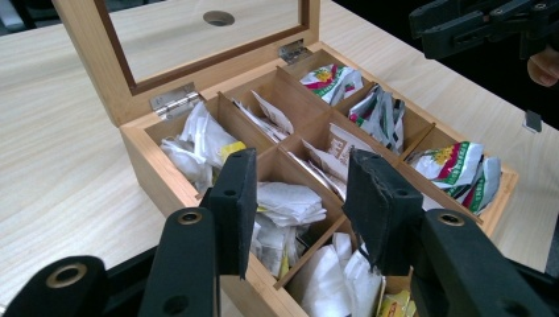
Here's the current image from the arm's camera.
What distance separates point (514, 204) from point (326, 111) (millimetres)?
259 mm.
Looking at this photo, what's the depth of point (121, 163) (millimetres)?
267 mm.
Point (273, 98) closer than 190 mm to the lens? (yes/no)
No.
